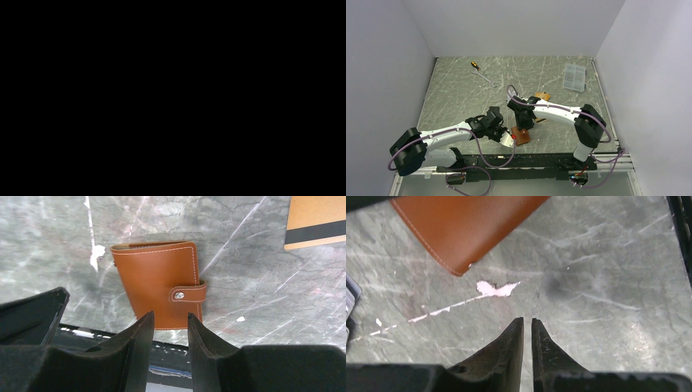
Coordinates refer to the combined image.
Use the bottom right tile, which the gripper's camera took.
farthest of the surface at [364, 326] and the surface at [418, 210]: The surface at [364, 326]
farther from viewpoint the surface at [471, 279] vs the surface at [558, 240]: The surface at [471, 279]
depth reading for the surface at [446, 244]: 0.169m
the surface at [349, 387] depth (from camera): 0.034m
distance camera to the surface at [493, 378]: 0.065m
